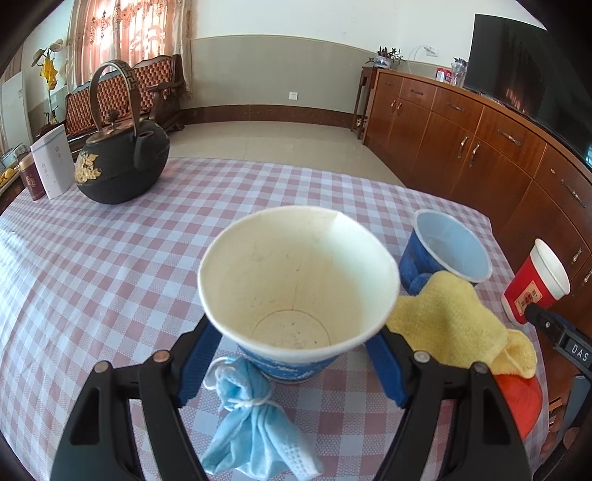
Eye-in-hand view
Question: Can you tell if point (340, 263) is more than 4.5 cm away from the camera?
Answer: yes

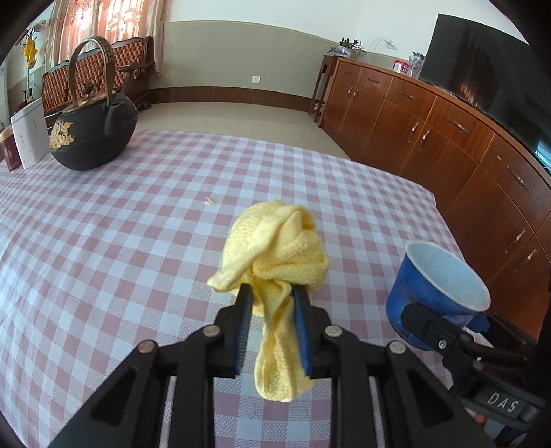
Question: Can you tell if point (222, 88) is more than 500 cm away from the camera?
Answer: no

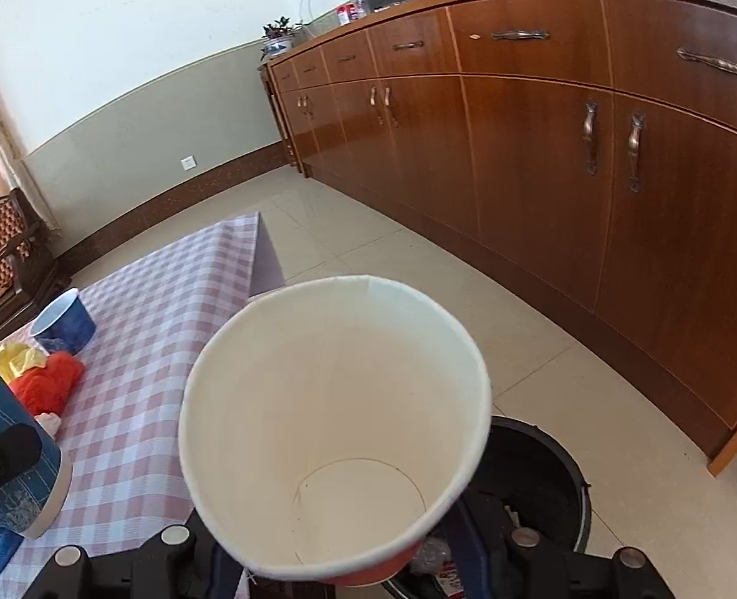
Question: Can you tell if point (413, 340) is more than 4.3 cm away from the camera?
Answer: yes

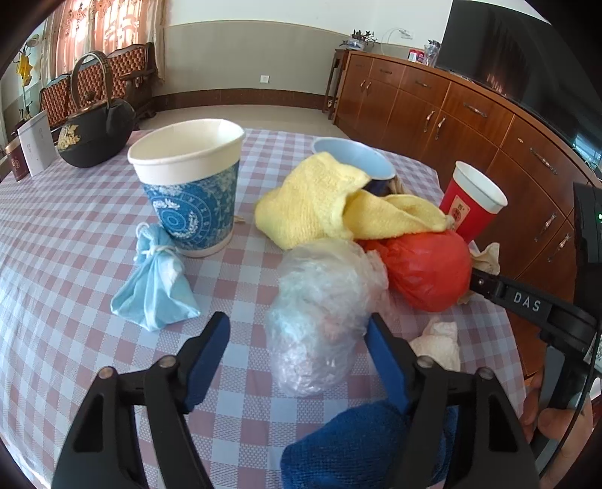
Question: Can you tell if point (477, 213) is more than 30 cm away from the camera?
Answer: no

